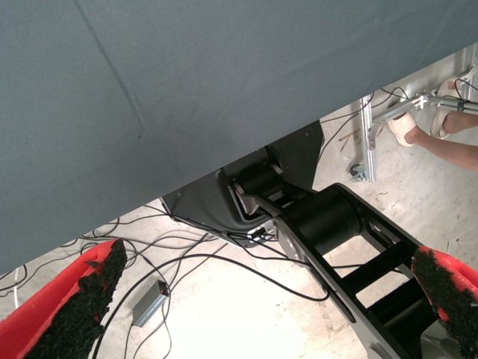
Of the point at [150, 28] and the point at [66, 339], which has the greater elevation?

the point at [66, 339]

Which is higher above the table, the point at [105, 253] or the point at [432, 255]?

the point at [432, 255]

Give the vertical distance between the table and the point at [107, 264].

21.0cm

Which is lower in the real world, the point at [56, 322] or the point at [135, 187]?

the point at [135, 187]

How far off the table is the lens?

28.5cm

